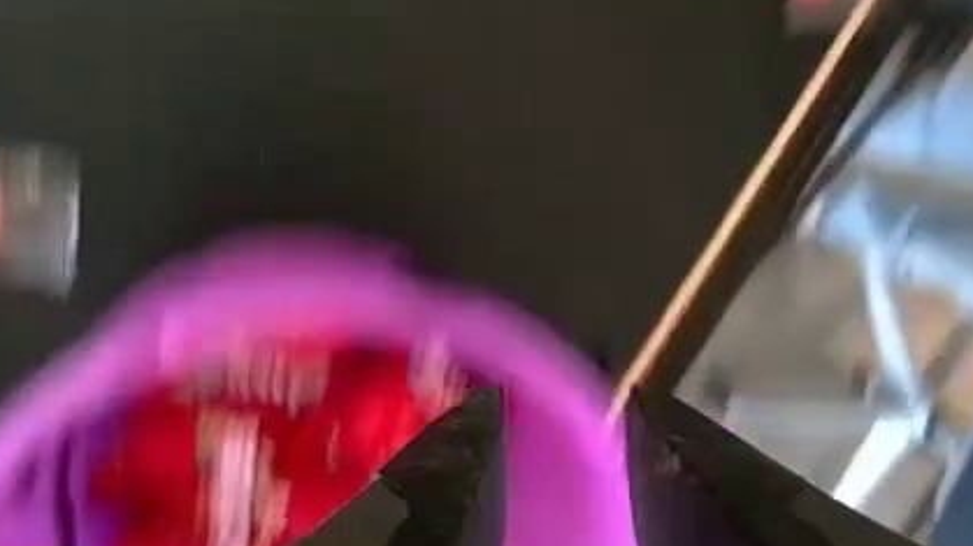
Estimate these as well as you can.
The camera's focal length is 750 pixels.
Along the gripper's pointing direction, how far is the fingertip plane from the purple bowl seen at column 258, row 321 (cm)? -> Approximately 4.2 centimetres.
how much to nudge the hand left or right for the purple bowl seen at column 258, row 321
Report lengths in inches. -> Roughly 2.3 inches to the left.
